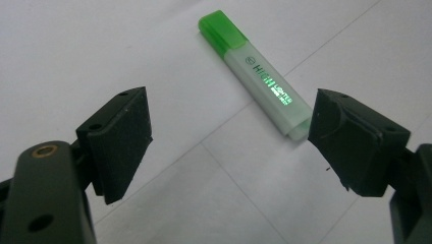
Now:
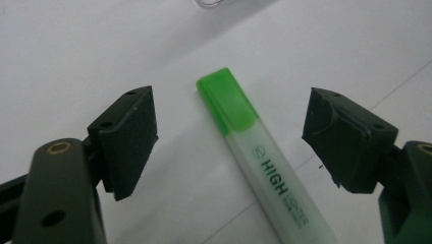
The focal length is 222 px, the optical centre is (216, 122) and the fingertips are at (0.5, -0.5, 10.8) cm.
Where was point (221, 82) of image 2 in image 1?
[218, 18]
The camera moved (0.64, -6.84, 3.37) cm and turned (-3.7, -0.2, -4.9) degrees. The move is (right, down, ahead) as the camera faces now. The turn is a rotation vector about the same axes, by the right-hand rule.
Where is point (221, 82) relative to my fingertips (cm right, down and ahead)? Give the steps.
In image 1: (218, 18)
Lens distortion: small
With the camera's turn undone = (218, 18) rotated by (3.7, 0.2, 4.9) degrees = (229, 1)
Disparity in y = 1 − 82 = -81 px
Pixels from centre = 1 − 122 = -121 px
Depth = (focal length × move down − pixels from centre × move ahead) / disparity = (222 × (-6.84) − (-121) × 3.37) / (-81) = (-1518.48 − (-407.77)) / (-81) = -1110.71 / (-81) = 13.7 cm
Right of the camera = (x − centre x) × depth / focal length = (221 − 216) × 13.7 / 222 = 0.3 cm
Down from the camera = (y − centre y) × depth / focal length = (82 − 122) × 13.7 / 222 = -2.5 cm
From the fingertips = (right, down, depth) − fingertips = (0.3, -2.5, 13.7) − (0.5, -0.5, 10.8) = (-0.2, -2.0, 2.9) cm
Is that point where the fingertips would close? no
